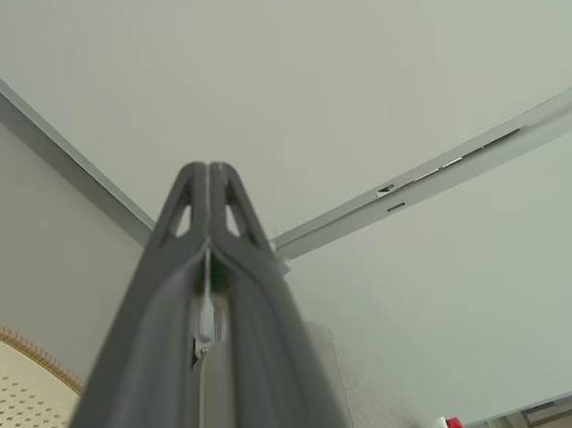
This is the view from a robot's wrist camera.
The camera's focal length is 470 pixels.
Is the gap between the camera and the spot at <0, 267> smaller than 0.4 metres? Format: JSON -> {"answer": false}
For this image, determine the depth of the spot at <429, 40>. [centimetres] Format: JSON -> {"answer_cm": 73.0}
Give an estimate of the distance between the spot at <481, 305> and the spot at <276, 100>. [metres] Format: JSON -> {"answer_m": 0.725}
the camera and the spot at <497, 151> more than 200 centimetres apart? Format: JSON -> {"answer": false}
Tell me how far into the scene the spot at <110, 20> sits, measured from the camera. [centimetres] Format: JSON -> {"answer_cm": 61.8}
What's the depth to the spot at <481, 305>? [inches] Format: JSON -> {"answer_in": 46.5}
